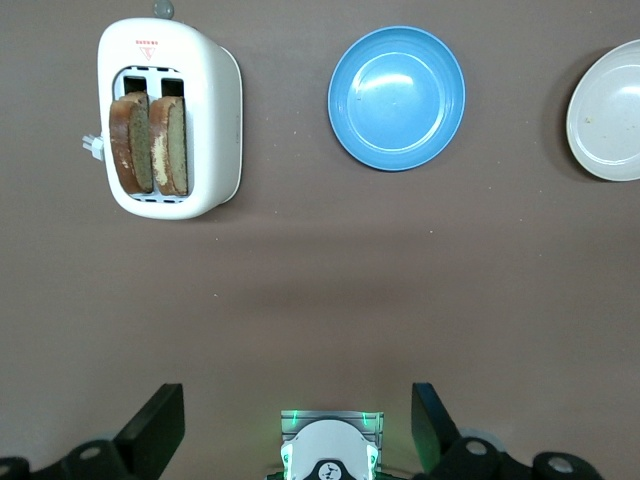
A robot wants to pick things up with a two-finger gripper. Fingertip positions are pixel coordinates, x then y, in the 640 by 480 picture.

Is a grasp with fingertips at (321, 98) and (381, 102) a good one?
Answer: Yes

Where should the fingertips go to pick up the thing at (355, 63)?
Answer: [[370, 29], [390, 91]]

